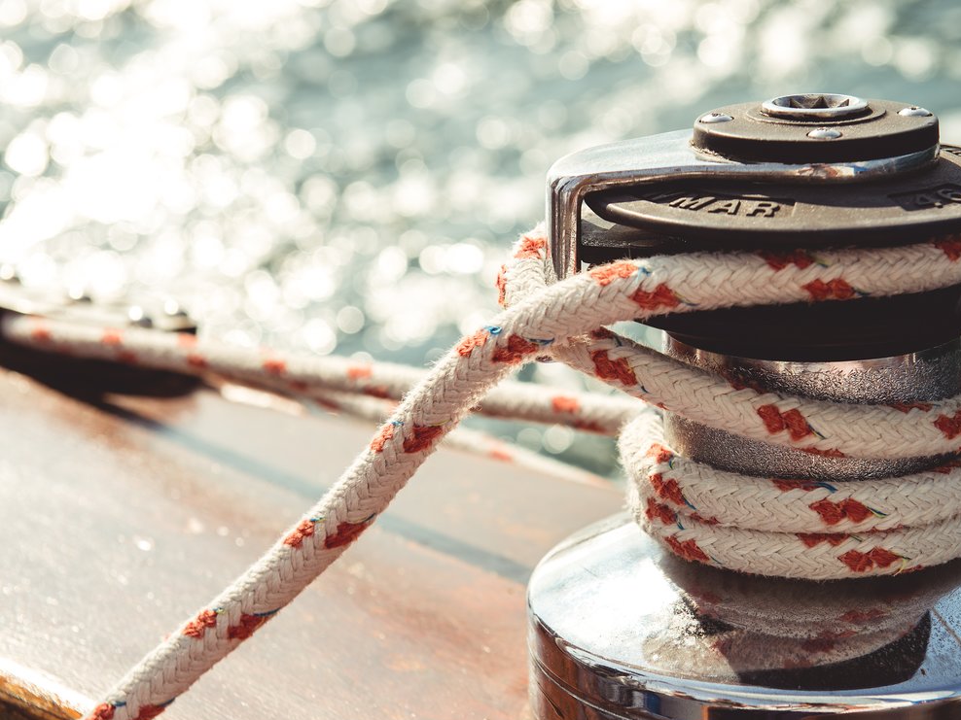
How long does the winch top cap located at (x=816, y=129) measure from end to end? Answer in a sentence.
Measured along its longest side, the winch top cap located at (x=816, y=129) is about 2.5 inches.

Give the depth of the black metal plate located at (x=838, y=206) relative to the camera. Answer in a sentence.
The black metal plate located at (x=838, y=206) appears at a camera distance of 20.6 inches.

